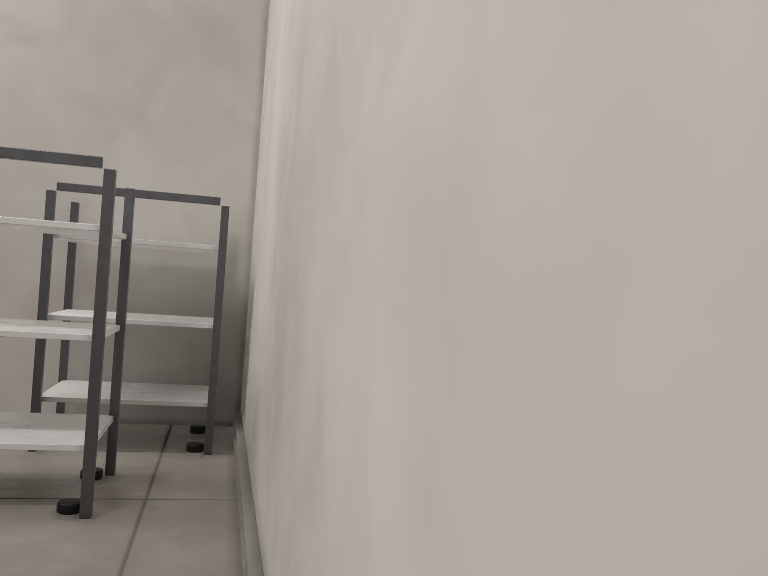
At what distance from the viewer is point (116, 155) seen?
320.6 cm

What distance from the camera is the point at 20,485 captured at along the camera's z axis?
222.7 cm

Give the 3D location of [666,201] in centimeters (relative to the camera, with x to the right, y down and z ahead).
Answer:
(8.1, -2.5, 20.9)

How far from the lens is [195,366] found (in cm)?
329.3

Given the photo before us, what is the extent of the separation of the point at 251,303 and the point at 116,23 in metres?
1.397

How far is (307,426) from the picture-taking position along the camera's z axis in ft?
3.146

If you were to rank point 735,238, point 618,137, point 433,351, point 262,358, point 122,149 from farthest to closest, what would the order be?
point 122,149 → point 262,358 → point 433,351 → point 618,137 → point 735,238

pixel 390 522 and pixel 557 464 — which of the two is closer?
pixel 557 464

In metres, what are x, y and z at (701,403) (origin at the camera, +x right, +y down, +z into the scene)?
(0.082, 0.030, 0.188)

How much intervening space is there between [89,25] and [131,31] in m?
0.175

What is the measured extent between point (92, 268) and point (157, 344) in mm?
434

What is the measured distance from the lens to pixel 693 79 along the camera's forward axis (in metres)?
0.201

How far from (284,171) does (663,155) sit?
4.995ft

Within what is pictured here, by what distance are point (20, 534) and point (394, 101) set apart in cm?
173.1

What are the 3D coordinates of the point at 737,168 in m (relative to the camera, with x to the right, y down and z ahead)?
(0.088, -0.030, 0.181)

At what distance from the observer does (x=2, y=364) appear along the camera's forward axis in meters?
3.119

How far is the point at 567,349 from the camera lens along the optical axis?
262mm

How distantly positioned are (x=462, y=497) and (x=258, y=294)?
2.157 metres

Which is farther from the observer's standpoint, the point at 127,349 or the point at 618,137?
the point at 127,349

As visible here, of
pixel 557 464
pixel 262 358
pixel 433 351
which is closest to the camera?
pixel 557 464

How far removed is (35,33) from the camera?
312.8 cm

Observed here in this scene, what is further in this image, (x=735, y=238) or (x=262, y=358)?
(x=262, y=358)

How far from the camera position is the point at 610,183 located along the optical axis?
24.1 cm
